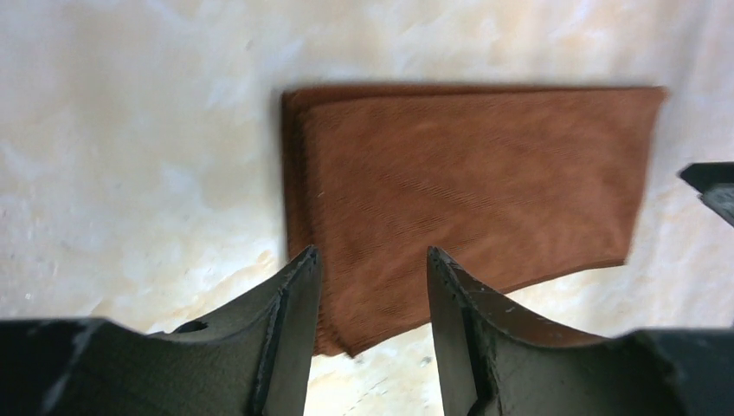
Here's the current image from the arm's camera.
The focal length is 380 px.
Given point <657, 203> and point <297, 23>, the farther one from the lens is point <657, 203>.
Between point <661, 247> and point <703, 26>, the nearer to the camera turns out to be point <703, 26>.
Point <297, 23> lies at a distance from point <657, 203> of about 367 mm.
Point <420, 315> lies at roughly 244 mm from the camera.
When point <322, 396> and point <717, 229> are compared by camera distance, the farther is point <717, 229>.
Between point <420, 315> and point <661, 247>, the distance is 305 mm.
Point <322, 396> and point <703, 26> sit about 408 mm from each other.
